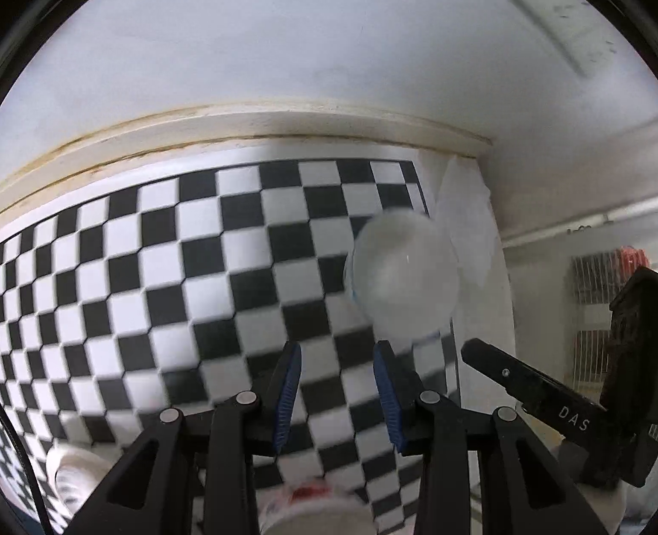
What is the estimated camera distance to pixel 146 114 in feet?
0.584

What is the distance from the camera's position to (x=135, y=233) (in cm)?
20.7

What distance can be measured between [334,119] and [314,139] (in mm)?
35

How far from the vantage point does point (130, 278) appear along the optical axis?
7.86 inches

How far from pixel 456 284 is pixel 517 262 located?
0.290m

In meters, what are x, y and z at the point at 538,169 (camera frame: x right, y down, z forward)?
(0.324, -0.159, 0.291)

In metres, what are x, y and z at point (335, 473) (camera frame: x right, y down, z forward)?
(0.006, 0.226, 0.224)

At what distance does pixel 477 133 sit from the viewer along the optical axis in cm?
30.6

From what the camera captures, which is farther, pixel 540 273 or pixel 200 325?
pixel 540 273

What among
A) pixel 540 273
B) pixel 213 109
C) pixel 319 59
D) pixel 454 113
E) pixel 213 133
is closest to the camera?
pixel 319 59

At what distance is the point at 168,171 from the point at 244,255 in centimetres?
12.8

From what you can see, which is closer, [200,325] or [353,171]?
[200,325]

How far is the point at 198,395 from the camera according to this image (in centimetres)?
20.3

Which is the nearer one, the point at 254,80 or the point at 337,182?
the point at 254,80

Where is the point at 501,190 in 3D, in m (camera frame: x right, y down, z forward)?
(0.293, -0.135, 0.367)

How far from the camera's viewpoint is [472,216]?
0.314m

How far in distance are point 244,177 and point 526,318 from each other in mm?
544

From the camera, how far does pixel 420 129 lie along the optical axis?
0.289 metres

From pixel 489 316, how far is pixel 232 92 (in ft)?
1.368

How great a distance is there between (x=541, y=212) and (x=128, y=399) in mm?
582

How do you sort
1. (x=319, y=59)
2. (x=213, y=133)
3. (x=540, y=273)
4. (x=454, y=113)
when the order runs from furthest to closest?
1. (x=540, y=273)
2. (x=454, y=113)
3. (x=213, y=133)
4. (x=319, y=59)

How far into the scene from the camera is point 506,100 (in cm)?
21.6

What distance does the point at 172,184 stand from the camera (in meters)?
0.225
